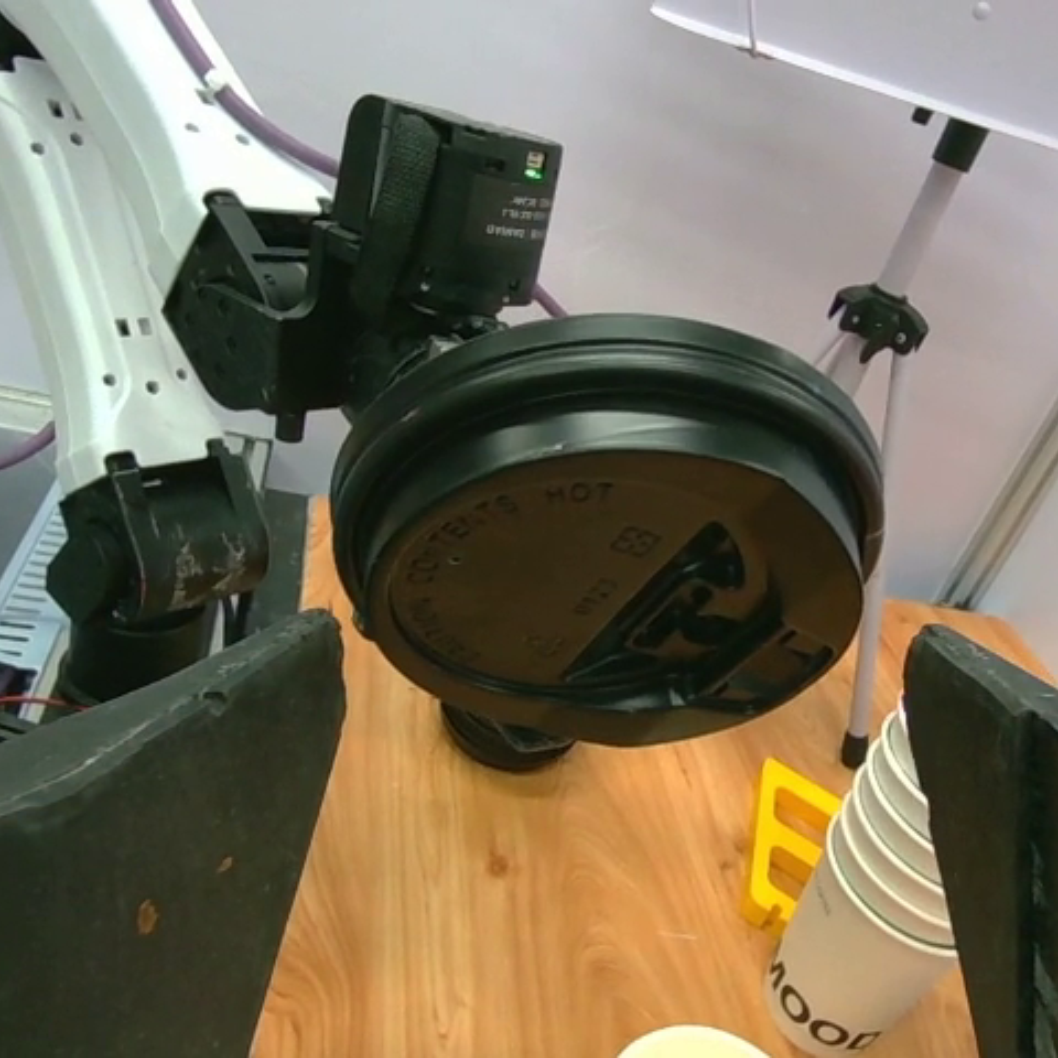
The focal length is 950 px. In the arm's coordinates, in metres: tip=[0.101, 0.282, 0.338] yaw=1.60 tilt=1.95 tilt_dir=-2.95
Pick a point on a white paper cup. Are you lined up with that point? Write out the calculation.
White paper cup: pixel (847, 975)
Spot straight below the gripper: (623, 637)
Gap right in the picture ≈ 0.193 m
Gap up in the picture ≈ 0.178 m (measured in the arm's xy plane; from this camera angle, the point appears below the landing spot)
Picture right, in the arm's axes = (cos(yaw), sin(yaw)) = (cos(1.60), sin(1.60)) = (-0.029, 1.000)
Picture up, in the arm's axes = (-sin(yaw), cos(yaw)) = (-1.000, -0.029)
Move = gap right * picture right + gap up * picture up = 0.193 * (-0.029, 1.000) + 0.178 * (-1.000, -0.029) = (-0.184, 0.188) m
Target = tip + move = (0.101, 0.282) + (-0.184, 0.188) = (-0.083, 0.470) m
Length of the move = sqrt((-0.184)^2 + 0.188^2) = 0.263 m
Lined up (within 0.02 m)? 0.263 >= 0.02, so no
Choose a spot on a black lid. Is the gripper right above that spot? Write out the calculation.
Black lid: pixel (609, 501)
Spot straight below the gripper: (623, 637)
Gap right in the picture ≈ -0.011 m
Gap up in the picture ≈ -0.010 m (measured in the arm's xy plane; from this camera angle, the point appears above the landing spot)
Picture right, in the arm's axes = (cos(yaw), sin(yaw)) = (cos(1.60), sin(1.60)) = (-0.029, 1.000)
Picture up, in the arm's axes = (-sin(yaw), cos(yaw)) = (-1.000, -0.029)
Move = gap right * picture right + gap up * picture up = -0.011 * (-0.029, 1.000) + (-0.010) * (-1.000, -0.029) = (0.010, -0.011) m
Target = tip + move = (0.101, 0.282) + (0.010, -0.011) = (0.111, 0.271) m
Length of the move = sqrt(0.010^2 + (-0.011)^2) = 0.015 m
Lined up (within 0.02 m)? 0.015 < 0.02, so yes
